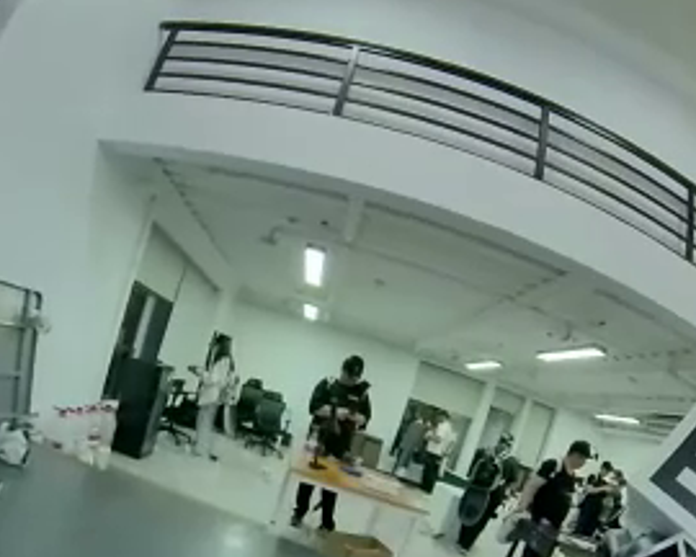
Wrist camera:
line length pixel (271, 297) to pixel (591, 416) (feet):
21
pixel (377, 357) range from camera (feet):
21
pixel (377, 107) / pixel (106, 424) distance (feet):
12
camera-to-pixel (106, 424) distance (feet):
10
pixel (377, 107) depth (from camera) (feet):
10
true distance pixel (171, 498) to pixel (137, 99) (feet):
10
